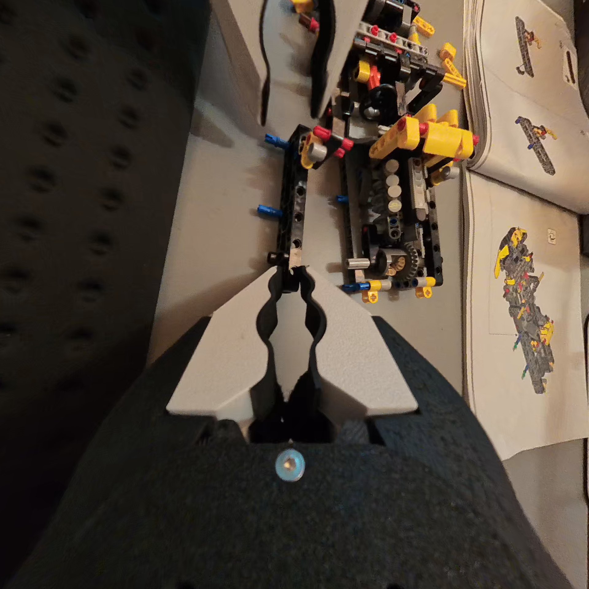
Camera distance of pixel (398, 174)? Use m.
0.162 meters

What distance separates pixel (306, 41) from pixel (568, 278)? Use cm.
36.1 centimeters

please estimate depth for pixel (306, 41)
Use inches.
7.3 inches

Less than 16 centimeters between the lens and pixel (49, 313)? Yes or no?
Yes

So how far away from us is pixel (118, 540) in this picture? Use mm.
40 millimeters

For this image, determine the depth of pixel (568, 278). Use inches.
11.1 inches

